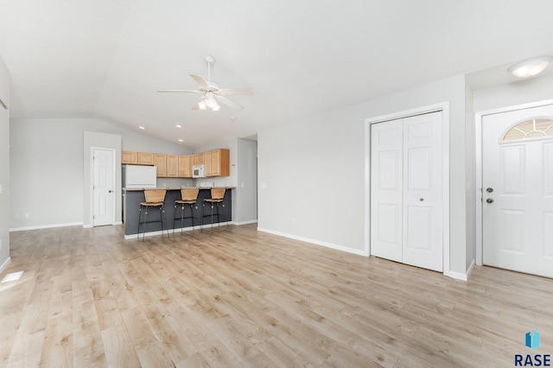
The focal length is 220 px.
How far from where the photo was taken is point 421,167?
310cm

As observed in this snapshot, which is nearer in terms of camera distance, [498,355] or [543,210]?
[498,355]

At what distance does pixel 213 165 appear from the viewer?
696cm

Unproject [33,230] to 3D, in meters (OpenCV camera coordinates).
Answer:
(-6.46, 1.23, 5.79)

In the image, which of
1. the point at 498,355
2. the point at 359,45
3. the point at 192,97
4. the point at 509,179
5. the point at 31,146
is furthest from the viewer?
the point at 31,146

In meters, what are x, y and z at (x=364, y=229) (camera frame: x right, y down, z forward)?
(1.46, 0.75, 3.62)

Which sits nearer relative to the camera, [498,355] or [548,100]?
[498,355]

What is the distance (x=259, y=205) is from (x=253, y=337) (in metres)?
4.01

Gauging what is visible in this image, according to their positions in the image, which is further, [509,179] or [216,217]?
[216,217]

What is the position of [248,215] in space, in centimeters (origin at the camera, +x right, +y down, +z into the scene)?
(-87, 97, 671)

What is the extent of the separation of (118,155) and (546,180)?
930cm

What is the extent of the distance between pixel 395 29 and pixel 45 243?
698cm

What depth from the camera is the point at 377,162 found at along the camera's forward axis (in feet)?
11.6

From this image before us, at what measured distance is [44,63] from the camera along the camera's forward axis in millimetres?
3299

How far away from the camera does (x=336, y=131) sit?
4016 mm

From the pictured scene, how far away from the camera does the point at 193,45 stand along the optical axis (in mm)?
2926

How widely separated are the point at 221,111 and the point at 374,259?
4.33 meters

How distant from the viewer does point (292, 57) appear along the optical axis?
9.29 feet

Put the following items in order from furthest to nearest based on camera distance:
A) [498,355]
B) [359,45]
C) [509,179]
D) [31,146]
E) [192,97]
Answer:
[31,146] > [192,97] > [509,179] > [359,45] > [498,355]

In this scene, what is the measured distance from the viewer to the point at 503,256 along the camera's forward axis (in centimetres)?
303

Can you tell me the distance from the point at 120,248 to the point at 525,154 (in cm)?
656

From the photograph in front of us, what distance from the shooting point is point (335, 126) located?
4.03 metres

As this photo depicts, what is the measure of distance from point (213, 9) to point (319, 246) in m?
3.86
